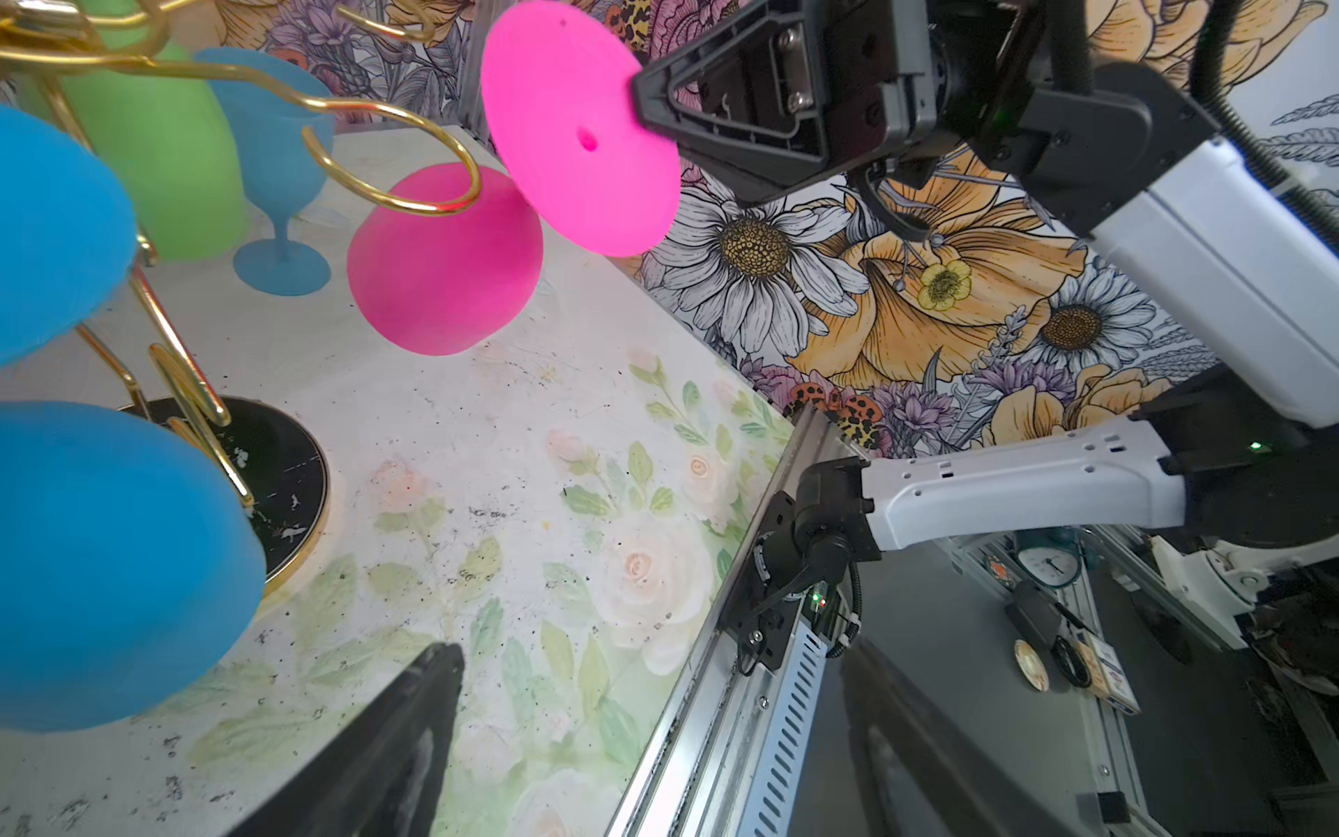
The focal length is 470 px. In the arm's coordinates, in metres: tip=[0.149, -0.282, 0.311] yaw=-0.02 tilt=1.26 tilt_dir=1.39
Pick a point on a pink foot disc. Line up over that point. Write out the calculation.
Pink foot disc: pixel (581, 136)
Where the gripper would land: (430, 819)
Error right in the picture: about -0.040 m, ignoring height (the point only appears right of the landing spot because of the viewpoint)
Error up in the picture: about 0.138 m
Picture right, in the arm's axes = (cos(yaw), sin(yaw)) = (cos(-0.02), sin(-0.02)) = (1.000, -0.020)
Picture up, in the arm's axes = (-sin(yaw), cos(yaw)) = (0.020, 1.000)
Move = error right * picture right + error up * picture up = -0.040 * (1.000, -0.020) + 0.138 * (0.020, 1.000) = (-0.037, 0.139) m
Target = tip + move = (0.149, -0.282) + (-0.037, 0.139) = (0.112, -0.143) m
Distance to move = sqrt((-0.037)^2 + 0.139^2) = 0.144 m
Lined up before moving (within 0.02 m)? 0.144 >= 0.02, so no
